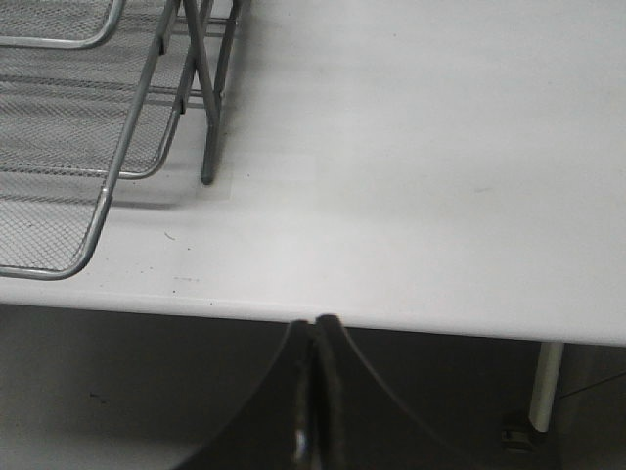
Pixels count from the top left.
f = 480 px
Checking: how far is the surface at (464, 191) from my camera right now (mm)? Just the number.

424

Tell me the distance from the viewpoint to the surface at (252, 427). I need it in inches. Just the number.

2.8

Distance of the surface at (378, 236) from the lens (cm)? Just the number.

40.4

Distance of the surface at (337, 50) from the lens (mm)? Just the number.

508

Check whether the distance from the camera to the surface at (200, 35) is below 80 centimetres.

Yes.

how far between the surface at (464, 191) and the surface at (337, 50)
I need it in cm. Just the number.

20.5

